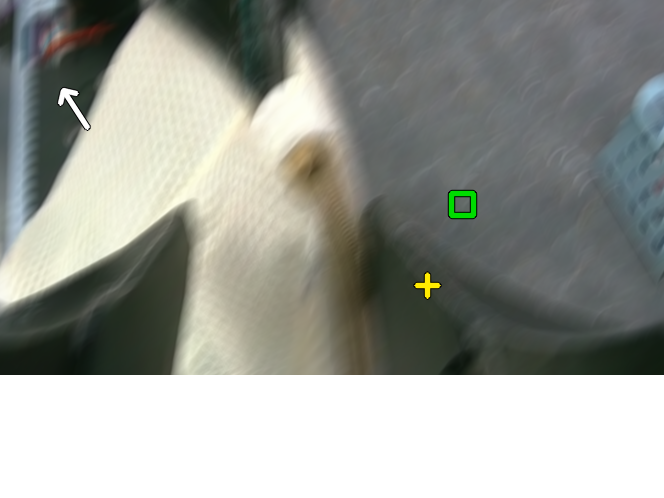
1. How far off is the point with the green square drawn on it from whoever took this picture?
About 0.404 m
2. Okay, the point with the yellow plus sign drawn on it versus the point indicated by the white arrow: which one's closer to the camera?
The point with the yellow plus sign drawn on it
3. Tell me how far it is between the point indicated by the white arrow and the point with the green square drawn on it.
About 0.338 m
